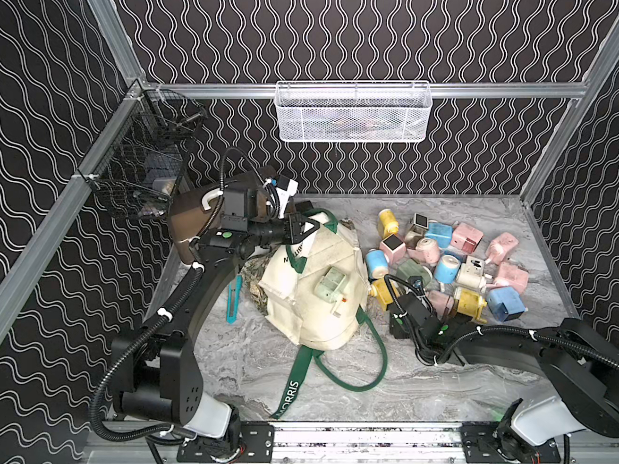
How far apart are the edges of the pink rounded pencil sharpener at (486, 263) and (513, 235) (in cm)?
10.9
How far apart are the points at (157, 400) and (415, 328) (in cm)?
45.6
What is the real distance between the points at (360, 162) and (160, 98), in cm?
60.6
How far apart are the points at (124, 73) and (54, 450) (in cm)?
84.7
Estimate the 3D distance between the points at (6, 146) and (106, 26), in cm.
41.3
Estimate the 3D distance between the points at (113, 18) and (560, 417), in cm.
118.7
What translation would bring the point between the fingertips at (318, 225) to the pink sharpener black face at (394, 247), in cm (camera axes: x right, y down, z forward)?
20.1, 5.6, 19.2
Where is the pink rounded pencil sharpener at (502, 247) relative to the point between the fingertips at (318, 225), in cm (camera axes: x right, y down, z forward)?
50.8, 5.8, 19.4
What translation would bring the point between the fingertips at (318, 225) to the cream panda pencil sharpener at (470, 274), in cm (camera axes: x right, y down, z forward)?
41.1, 13.3, 17.6
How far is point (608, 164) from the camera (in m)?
0.89
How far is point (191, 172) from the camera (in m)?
1.19
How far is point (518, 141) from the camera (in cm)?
110.0
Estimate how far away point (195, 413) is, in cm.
48.6
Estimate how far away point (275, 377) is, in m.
0.85
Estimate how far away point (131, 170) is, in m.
0.94
